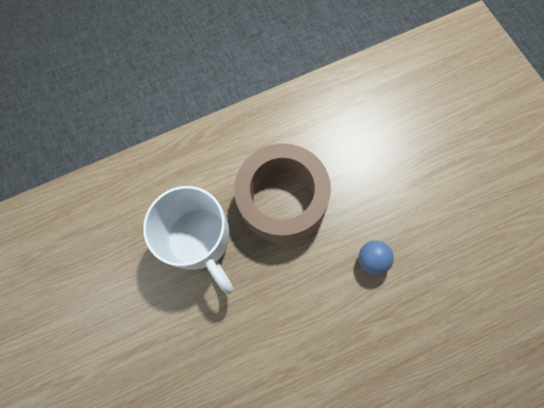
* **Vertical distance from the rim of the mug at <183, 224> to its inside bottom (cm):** 6.8cm
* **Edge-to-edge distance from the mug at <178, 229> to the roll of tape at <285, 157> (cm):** 1.7cm
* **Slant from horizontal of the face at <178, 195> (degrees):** 88 deg
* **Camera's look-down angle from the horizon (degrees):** 73 deg
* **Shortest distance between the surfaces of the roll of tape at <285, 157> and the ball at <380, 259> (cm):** 5.7cm
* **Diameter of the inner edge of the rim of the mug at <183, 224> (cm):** 8.3cm
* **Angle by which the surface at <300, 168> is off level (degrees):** 89 deg
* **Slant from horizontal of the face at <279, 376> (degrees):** 0 deg
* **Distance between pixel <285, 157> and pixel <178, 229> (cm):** 16.2cm
